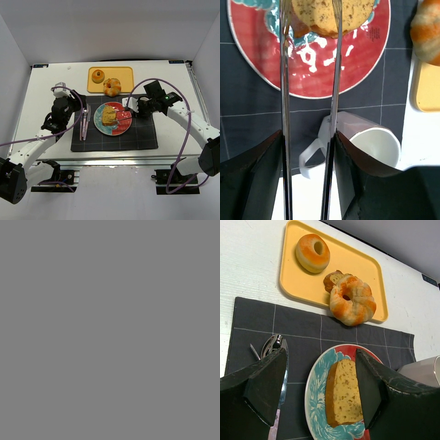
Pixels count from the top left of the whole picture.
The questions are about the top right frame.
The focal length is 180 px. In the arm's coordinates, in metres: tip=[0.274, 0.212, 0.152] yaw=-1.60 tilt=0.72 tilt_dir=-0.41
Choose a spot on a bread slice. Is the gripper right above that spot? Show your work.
Bread slice: pixel (311, 14)
Going straight down, the gripper lands at: (288, 110)
Gap right in the image ≈ 0.031 m
Gap up in the image ≈ 0.119 m
Image right, in the arm's axes = (cos(yaw), sin(yaw)) = (cos(-1.60), sin(-1.60)) = (-0.029, -1.000)
Image up, in the arm's axes = (-sin(yaw), cos(yaw)) = (1.000, -0.029)
Move = gap right × image right + gap up × image up = 0.031 × (-0.029, -1.000) + 0.119 × (1.000, -0.029) = (0.118, -0.034) m
New position = tip + move = (0.274, 0.212) + (0.118, -0.034) = (0.392, 0.178) m
Length of the move = √(0.118² + (-0.034)²) = 0.123 m
Lined up (within 0.02 m)? 0.123 ≥ 0.02, so no
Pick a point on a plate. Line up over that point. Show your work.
Plate: pixel (321, 74)
Going straight down, the gripper lands at: (288, 110)
Gap right in the image ≈ 0.052 m
Gap up in the image ≈ 0.046 m
Image right, in the arm's axes = (cos(yaw), sin(yaw)) = (cos(-1.60), sin(-1.60)) = (-0.029, -1.000)
Image up, in the arm's axes = (-sin(yaw), cos(yaw)) = (1.000, -0.029)
Move = gap right × image right + gap up × image up = 0.052 × (-0.029, -1.000) + 0.046 × (1.000, -0.029) = (0.044, -0.053) m
New position = tip + move = (0.274, 0.212) + (0.044, -0.053) = (0.318, 0.159) m
Length of the move = √(0.044² + (-0.053)²) = 0.069 m
Lined up already (within 0.02 m)? 0.069 ≥ 0.02, so no
